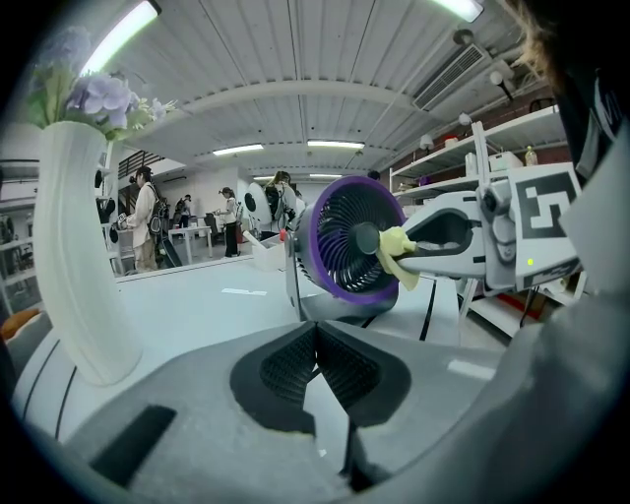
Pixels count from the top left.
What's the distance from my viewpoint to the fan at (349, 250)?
~0.183 m.
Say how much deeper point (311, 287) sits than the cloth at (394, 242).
~0.151 m.
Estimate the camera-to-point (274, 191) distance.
~1.482 m.
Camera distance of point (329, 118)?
~2.360 m.
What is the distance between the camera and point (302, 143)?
~3.377 m.
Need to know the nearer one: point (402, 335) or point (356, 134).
Point (402, 335).
